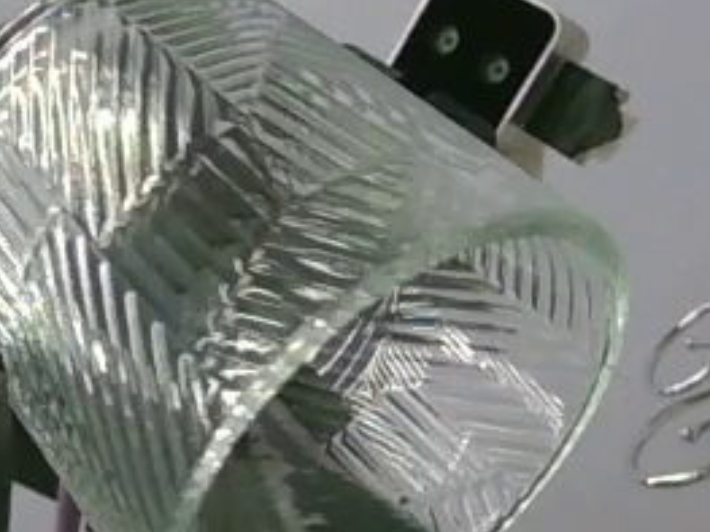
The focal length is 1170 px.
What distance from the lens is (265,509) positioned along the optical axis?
95 mm

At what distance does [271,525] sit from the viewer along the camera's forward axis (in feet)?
0.30

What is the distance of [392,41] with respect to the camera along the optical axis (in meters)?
0.71

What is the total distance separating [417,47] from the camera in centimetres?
34.9

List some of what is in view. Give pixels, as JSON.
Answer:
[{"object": "ribbed bowl", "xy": [257, 252]}]

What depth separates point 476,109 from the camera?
33.5 centimetres

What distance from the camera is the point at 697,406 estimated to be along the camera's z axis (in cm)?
71.6

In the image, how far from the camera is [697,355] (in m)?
0.71

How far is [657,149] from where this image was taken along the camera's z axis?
704 mm
